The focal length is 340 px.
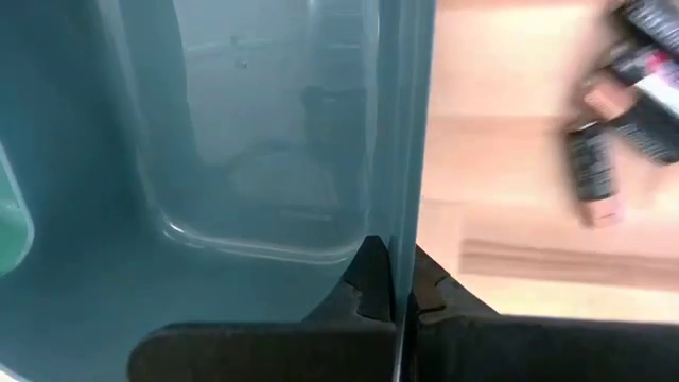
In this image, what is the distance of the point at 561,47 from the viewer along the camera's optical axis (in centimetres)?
14.1

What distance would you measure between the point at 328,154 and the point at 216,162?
5.6 centimetres

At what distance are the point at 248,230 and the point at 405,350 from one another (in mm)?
120

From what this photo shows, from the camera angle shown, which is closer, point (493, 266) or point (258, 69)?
point (258, 69)

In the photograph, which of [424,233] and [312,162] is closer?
[312,162]

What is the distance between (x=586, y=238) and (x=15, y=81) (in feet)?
0.842

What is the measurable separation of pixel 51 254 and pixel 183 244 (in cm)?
5.3

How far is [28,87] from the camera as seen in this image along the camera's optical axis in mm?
131

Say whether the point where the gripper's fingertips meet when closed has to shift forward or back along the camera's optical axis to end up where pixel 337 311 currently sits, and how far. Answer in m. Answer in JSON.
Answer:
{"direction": "back", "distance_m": 0.047}

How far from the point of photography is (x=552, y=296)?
0.187m

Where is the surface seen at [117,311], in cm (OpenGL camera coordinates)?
(-9.3, -4.8, -14.1)

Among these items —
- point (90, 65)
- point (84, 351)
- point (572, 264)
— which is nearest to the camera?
point (84, 351)

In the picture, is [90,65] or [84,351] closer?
[84,351]

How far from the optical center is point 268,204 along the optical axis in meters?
0.170

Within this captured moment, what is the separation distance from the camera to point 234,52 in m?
0.145

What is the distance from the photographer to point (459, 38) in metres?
0.146

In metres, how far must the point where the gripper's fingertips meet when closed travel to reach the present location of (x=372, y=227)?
0.057

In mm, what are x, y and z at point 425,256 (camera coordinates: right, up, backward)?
(21, -16, -88)

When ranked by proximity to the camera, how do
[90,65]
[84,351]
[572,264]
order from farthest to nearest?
[572,264] → [90,65] → [84,351]

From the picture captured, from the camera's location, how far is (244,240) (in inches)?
7.06

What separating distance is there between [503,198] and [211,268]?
148 millimetres

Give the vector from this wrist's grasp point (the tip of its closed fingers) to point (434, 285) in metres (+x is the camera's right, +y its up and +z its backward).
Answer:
(0.009, 0.000, 0.038)

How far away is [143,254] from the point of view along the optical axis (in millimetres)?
169

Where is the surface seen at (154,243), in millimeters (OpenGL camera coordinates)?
(-97, -25, -176)

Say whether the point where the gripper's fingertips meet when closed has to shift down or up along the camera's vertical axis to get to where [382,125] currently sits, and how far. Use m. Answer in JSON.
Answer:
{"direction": "up", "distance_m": 0.048}

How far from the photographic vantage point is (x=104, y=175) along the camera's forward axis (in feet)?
0.527

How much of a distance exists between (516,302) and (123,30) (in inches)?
9.44
